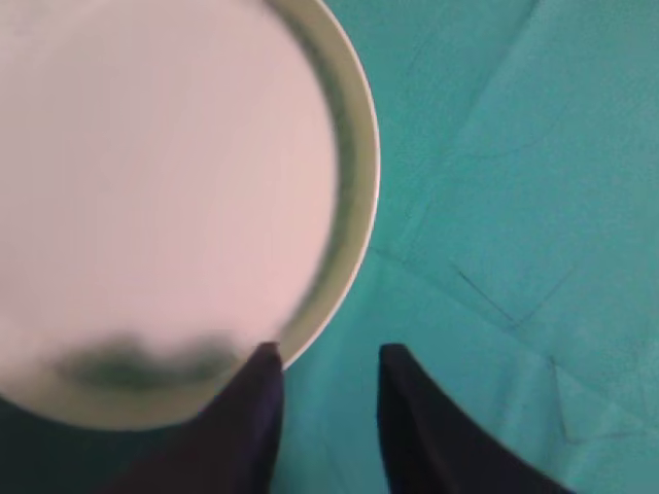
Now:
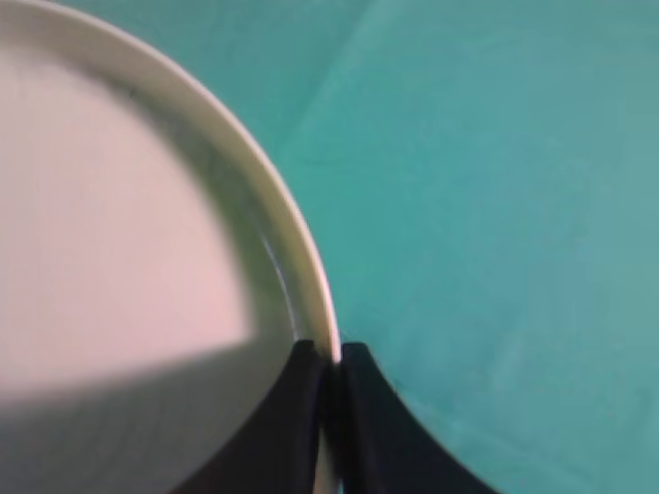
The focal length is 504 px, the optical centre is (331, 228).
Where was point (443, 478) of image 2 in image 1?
on the gripper
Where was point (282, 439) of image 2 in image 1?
on the gripper
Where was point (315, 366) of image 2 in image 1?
on the gripper
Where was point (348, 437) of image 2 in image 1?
on the gripper
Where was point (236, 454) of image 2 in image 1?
on the gripper
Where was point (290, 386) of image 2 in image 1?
on the gripper
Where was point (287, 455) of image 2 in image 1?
on the gripper
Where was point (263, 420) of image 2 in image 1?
on the gripper
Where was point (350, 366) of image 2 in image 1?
on the gripper
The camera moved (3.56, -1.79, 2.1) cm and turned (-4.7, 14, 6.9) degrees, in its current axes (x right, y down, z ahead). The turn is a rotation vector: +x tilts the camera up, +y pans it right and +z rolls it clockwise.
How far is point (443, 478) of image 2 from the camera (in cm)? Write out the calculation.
Match in image 1: it moves with the camera, so can't triangulate
Estimated depth ~ 6.7 cm
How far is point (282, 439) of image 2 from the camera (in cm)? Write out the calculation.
Match in image 1: it moves with the camera, so can't triangulate
Estimated depth ~ 7.5 cm
